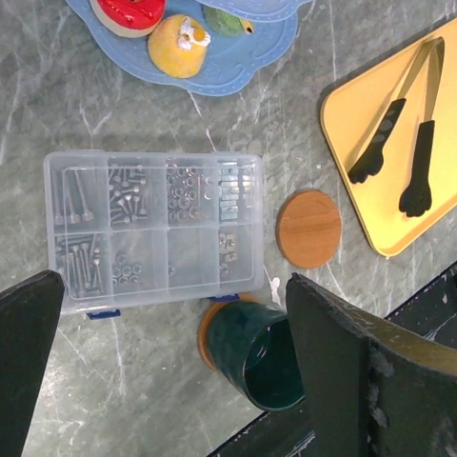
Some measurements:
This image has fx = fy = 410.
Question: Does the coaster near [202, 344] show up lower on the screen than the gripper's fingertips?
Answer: yes

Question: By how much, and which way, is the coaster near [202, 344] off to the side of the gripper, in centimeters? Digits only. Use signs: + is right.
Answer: 2.0

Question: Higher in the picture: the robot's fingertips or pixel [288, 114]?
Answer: pixel [288, 114]

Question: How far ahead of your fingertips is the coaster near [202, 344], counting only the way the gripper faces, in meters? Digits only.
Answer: 0.100

